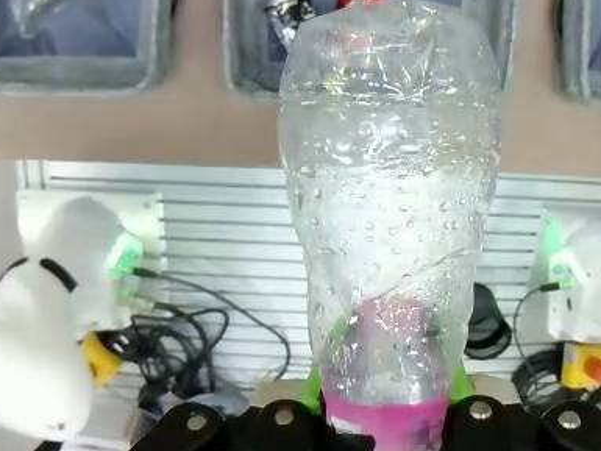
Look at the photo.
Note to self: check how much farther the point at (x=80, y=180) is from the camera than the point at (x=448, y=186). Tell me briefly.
The point at (x=80, y=180) is 726 mm farther back.
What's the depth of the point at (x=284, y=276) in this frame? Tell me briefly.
It's 876 mm away.
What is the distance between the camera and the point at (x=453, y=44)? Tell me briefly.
Close to 98 mm.
